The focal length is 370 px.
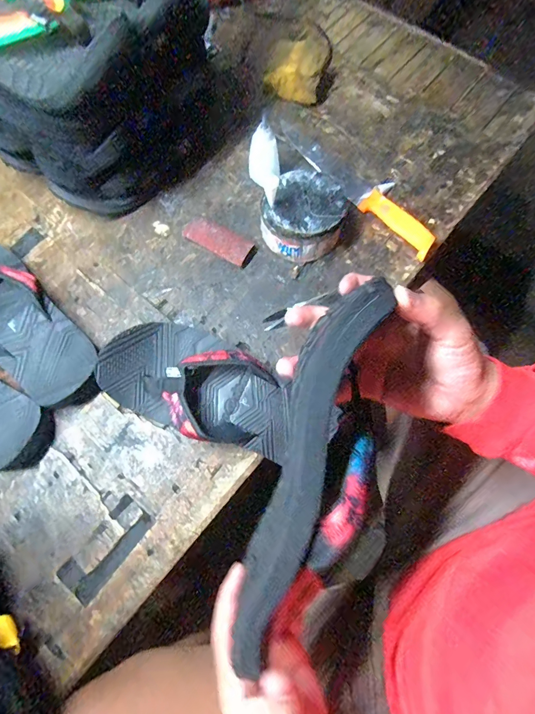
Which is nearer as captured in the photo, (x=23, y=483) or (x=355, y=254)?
(x=23, y=483)

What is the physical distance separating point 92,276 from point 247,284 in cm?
20.7

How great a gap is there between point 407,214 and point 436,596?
436 mm

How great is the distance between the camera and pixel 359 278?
309 millimetres

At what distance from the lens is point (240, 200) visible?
0.515 metres

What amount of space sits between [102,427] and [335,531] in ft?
1.047

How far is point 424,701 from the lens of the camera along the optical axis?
302mm

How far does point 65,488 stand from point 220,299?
11.04 inches

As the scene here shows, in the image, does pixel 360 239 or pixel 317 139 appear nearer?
pixel 360 239

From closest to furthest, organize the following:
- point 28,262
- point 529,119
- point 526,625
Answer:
point 526,625 < point 28,262 < point 529,119

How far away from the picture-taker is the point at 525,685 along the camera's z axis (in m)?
0.242

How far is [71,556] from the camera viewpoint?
15.14 inches

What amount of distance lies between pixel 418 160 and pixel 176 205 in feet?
1.164

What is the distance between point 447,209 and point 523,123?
0.193 metres

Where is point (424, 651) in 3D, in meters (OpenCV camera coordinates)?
(0.139, 0.260, 0.323)

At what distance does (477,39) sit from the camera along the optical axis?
23.05 inches

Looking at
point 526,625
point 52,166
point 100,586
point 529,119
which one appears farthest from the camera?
point 529,119

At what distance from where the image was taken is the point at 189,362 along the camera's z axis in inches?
14.90

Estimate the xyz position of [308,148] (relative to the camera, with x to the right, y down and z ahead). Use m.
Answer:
(0.060, -0.303, 0.533)

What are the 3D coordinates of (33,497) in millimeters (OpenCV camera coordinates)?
(-256, 154, 400)

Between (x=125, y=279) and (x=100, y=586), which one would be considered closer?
(x=100, y=586)

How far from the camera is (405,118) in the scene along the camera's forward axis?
1.792 feet

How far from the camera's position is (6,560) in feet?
1.226
